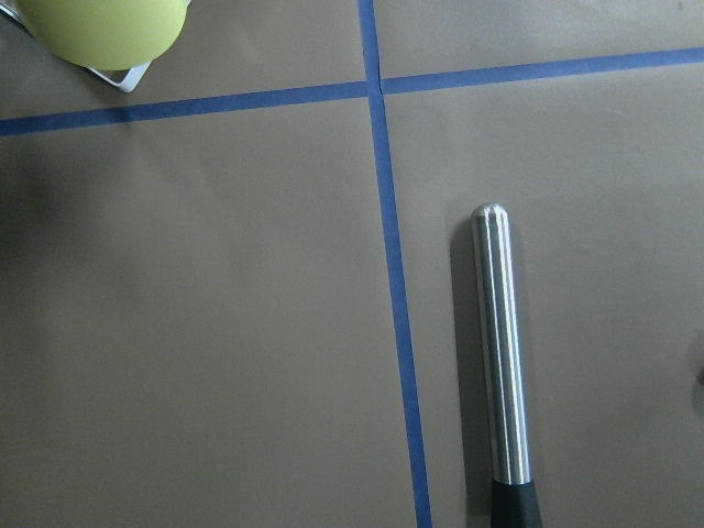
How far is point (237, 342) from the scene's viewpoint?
326 millimetres

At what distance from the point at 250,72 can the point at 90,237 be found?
5.63 inches

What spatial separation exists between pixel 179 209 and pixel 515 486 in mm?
271

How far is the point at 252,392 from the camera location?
32.7 cm

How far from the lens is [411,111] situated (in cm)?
32.5

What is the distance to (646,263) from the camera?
13.25 inches

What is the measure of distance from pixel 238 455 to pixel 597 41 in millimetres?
353

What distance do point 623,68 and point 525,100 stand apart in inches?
2.68

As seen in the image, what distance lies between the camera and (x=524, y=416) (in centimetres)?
31.9

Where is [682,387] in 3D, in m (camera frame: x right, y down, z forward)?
(0.221, 0.081, 0.341)

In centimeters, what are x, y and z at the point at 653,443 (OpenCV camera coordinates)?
(20.2, 11.9, 34.2)

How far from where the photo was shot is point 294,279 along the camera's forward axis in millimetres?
326

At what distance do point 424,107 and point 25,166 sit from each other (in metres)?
0.25

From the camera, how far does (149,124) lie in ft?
1.04

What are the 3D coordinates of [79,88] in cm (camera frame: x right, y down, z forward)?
(-16.8, -11.0, 31.5)

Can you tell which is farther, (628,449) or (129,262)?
(628,449)

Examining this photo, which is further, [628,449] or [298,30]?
[628,449]

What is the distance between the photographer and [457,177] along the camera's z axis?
32.8 centimetres

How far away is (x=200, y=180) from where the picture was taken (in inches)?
12.62

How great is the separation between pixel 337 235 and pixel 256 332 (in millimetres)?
80
